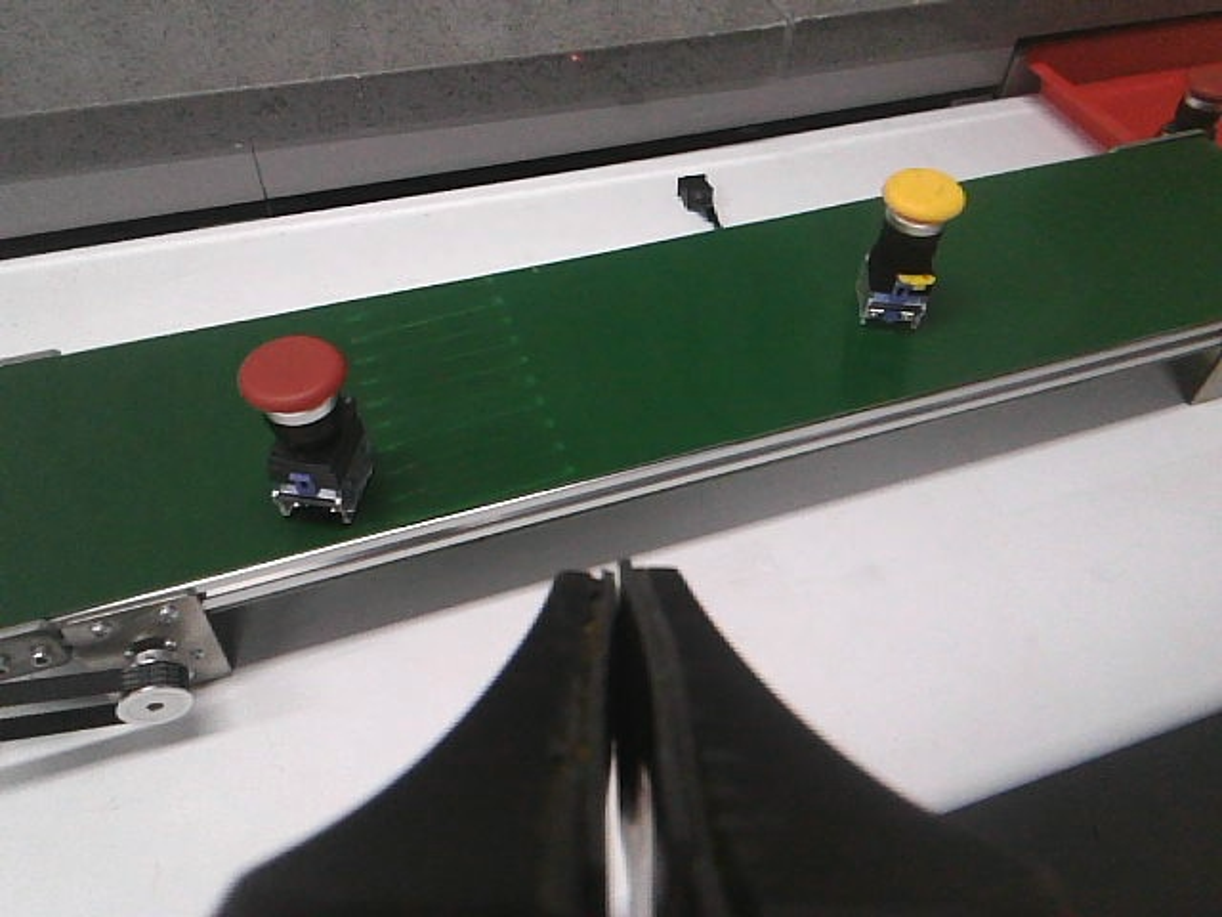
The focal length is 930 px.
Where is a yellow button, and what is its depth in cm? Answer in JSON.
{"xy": [923, 195], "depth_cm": 43.6}
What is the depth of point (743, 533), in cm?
47.7
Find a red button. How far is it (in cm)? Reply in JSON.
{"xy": [294, 373], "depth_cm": 34.4}
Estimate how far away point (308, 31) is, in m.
0.616
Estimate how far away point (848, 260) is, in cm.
51.2
